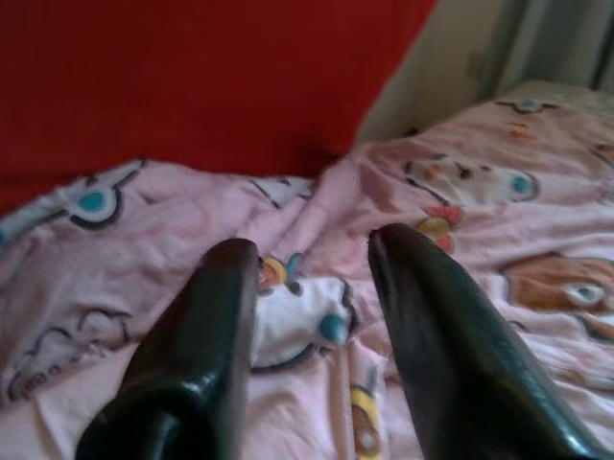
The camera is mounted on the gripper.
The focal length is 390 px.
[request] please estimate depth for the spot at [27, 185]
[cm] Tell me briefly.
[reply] Looks like 38.5cm.
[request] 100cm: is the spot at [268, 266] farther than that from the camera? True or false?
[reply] false
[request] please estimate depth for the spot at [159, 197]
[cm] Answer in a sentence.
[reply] I'd say 44.9cm.
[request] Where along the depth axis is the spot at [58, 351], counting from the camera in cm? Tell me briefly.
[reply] About 35.1cm.
